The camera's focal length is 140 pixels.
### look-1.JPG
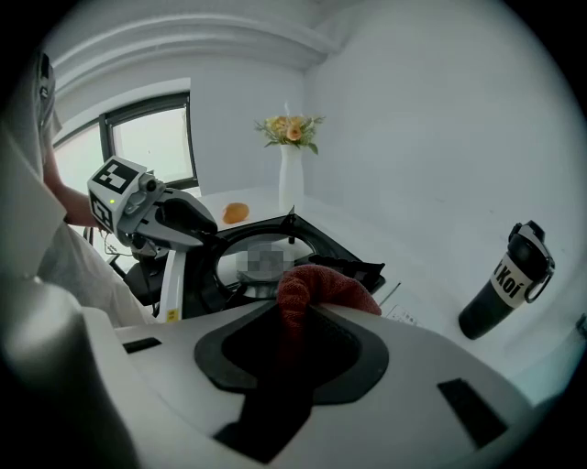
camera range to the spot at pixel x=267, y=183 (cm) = 136.1
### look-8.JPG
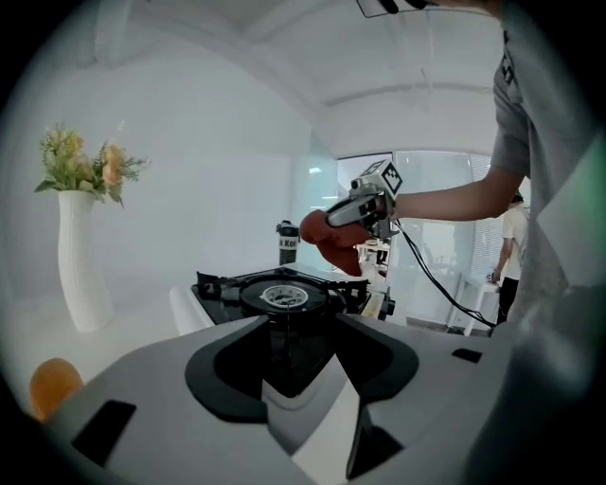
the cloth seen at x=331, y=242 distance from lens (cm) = 27.0
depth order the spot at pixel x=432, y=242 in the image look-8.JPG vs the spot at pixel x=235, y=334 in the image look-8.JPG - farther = spot at pixel x=432, y=242 in the image look-8.JPG
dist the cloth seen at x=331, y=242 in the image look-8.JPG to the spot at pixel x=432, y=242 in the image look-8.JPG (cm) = 206.4
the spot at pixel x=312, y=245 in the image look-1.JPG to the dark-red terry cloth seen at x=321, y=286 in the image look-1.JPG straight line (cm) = 9.1
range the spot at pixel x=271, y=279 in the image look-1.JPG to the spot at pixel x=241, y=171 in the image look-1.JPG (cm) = 129.4
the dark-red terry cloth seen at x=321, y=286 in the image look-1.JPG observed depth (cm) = 10.9
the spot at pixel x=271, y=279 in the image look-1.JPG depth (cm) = 14.9
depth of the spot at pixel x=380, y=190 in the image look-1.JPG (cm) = 77.9
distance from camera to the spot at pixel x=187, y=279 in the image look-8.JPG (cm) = 75.4
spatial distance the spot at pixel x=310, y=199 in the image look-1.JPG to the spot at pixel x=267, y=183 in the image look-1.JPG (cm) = 84.1
